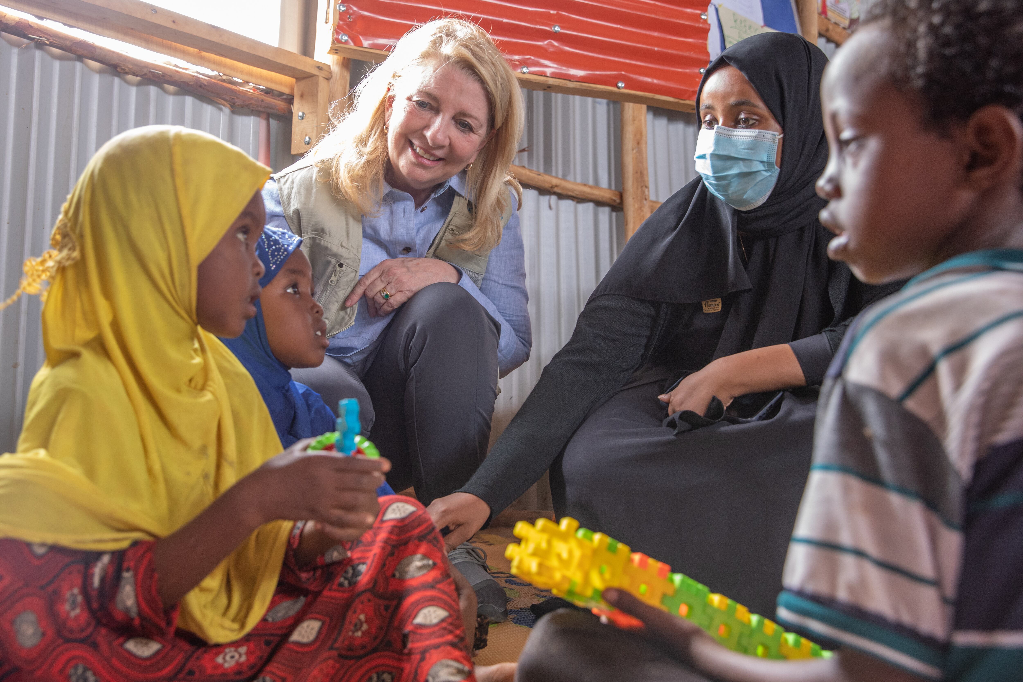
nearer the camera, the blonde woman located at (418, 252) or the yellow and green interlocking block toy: The yellow and green interlocking block toy
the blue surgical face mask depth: 150 cm
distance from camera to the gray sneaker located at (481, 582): 138 cm
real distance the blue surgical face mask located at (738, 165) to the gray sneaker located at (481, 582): 66 cm
